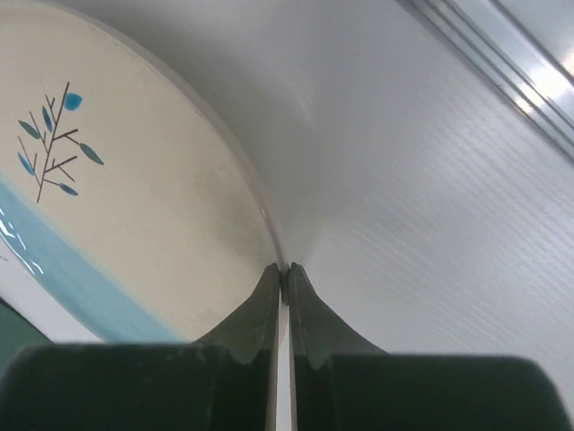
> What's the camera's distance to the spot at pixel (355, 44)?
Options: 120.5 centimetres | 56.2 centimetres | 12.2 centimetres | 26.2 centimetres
12.2 centimetres
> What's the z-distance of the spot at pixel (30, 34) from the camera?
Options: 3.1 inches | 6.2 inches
6.2 inches
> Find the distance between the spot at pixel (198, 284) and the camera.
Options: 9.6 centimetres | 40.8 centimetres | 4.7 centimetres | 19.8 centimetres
19.8 centimetres
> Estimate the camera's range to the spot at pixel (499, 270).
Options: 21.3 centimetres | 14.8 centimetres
14.8 centimetres
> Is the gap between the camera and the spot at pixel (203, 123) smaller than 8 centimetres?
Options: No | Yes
No
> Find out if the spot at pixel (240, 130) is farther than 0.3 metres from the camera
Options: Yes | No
No
